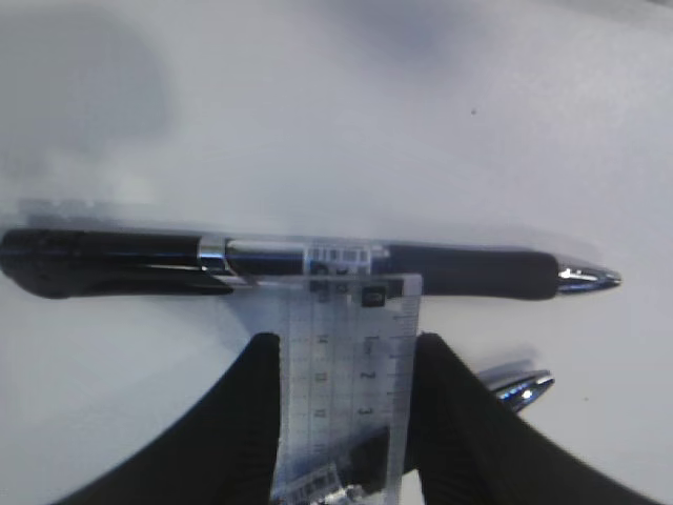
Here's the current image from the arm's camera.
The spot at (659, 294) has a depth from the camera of 13 centimetres.
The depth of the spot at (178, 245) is 12 centimetres.
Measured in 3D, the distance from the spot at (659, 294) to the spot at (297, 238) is 9 centimetres.
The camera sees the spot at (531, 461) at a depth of 7 centimetres.
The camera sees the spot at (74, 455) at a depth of 14 centimetres.
